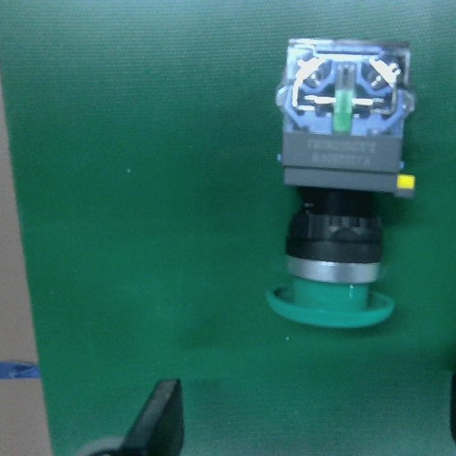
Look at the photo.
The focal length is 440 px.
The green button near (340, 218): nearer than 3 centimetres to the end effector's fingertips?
No
